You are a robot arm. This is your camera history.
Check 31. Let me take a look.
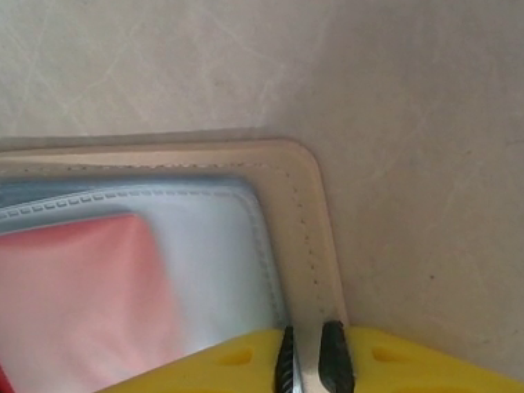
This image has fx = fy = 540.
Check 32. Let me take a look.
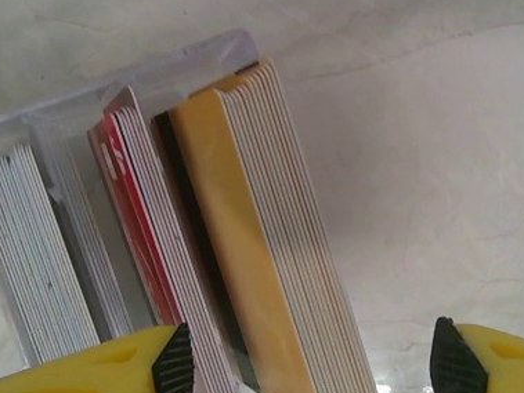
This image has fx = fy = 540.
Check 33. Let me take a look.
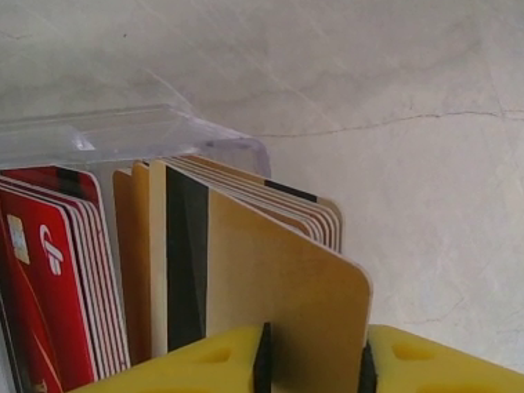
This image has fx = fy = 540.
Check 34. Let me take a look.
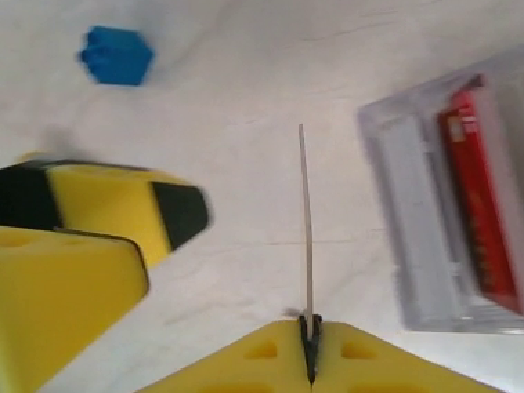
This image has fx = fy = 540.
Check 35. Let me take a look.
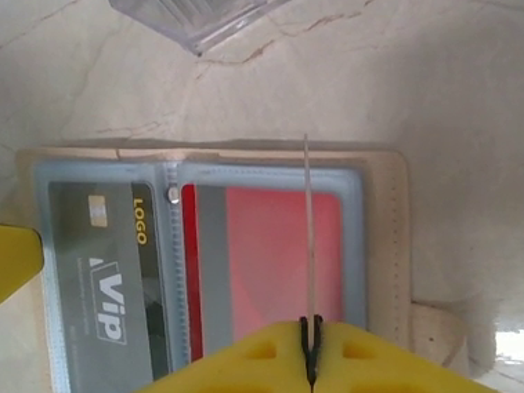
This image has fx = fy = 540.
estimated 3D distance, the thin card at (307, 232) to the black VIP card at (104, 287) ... 87 mm.
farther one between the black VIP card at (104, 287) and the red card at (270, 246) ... The black VIP card.
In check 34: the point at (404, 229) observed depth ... 225 mm.
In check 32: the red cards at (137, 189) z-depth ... 135 mm.
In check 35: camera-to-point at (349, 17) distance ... 141 mm.
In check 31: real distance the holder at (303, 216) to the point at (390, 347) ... 23 mm.
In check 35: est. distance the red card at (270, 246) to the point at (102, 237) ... 69 mm.
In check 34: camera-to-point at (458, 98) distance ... 208 mm.
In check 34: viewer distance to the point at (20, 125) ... 573 mm.
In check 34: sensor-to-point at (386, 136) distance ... 226 mm.
